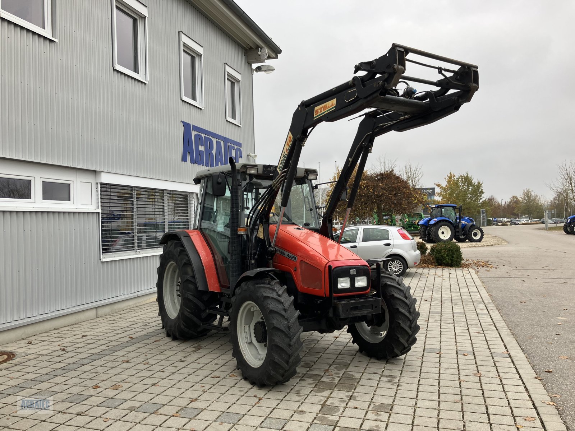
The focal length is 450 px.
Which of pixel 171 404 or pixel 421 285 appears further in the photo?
pixel 421 285

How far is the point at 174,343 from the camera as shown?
6238 millimetres

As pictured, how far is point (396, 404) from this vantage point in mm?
4035

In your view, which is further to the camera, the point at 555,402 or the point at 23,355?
the point at 23,355

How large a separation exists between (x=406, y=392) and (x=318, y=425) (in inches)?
43.9

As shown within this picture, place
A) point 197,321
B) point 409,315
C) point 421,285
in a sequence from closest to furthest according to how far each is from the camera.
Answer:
point 409,315, point 197,321, point 421,285

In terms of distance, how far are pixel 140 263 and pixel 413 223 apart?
2903 cm

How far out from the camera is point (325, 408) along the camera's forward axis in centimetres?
396

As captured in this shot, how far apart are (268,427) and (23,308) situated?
4.85 metres

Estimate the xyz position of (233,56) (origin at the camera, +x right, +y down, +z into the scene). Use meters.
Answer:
(-1.66, -4.90, 13.82)

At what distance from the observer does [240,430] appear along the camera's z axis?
140 inches

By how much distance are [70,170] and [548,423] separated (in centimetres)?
747

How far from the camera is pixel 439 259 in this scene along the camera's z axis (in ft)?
50.7

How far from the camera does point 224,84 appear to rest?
1312 centimetres

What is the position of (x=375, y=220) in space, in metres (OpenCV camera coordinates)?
(4.36, 0.26, 22.27)

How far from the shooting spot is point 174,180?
1054cm

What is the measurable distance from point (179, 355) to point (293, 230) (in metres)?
2.18

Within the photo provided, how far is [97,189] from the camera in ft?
26.8

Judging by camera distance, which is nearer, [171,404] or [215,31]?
[171,404]

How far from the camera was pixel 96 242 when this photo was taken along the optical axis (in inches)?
318

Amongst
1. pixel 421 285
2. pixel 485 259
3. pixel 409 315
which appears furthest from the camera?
pixel 485 259

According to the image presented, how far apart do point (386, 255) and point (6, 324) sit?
29.9ft

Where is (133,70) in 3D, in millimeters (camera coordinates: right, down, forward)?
(-3272, -3089, 9500)
